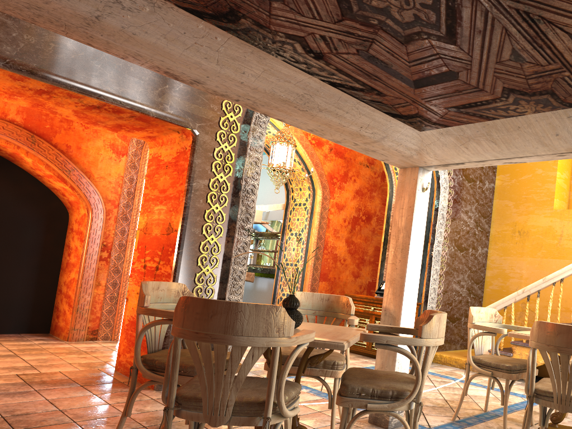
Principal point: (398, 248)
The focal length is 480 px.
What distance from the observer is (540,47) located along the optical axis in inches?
91.6

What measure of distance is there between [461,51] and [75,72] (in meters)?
3.66

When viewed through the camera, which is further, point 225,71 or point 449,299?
point 449,299

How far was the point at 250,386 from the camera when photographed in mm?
2774

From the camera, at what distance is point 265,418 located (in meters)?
2.45

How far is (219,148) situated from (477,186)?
551 centimetres

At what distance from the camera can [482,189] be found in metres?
9.60

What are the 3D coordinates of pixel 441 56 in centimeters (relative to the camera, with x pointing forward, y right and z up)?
(253, 20, 102)

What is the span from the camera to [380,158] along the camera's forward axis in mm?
4371

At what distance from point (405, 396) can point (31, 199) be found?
7195 millimetres

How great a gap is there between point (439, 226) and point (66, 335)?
594cm

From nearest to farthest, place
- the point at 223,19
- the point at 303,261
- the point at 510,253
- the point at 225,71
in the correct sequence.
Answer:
the point at 223,19 < the point at 225,71 < the point at 510,253 < the point at 303,261

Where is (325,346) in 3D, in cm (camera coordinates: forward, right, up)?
(292, -45, -60)

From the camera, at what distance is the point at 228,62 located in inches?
107

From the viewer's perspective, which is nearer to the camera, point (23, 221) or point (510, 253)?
point (23, 221)

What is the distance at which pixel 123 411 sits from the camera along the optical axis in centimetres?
322

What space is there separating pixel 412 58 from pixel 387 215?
21.3 feet

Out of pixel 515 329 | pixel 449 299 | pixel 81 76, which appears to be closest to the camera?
pixel 81 76

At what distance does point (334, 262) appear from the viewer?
35.8ft

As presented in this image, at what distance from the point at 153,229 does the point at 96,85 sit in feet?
5.40

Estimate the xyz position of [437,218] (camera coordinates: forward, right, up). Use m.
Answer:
(8.44, 0.64, 0.53)

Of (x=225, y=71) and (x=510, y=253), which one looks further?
(x=510, y=253)

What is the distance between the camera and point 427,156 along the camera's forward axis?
418 centimetres
